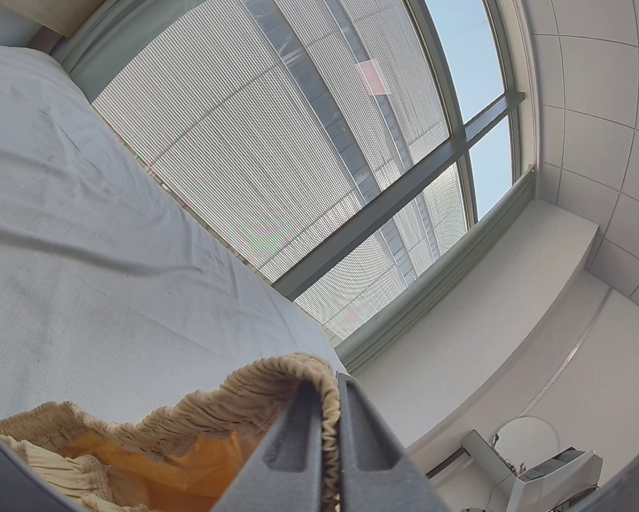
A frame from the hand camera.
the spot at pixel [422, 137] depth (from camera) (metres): 1.44
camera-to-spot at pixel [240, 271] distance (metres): 1.03
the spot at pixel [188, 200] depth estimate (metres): 1.03
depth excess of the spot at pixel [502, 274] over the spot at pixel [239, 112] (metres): 0.92
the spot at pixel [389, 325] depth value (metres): 1.84
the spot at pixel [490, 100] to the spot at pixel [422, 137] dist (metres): 0.90
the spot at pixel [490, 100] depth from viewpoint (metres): 1.53
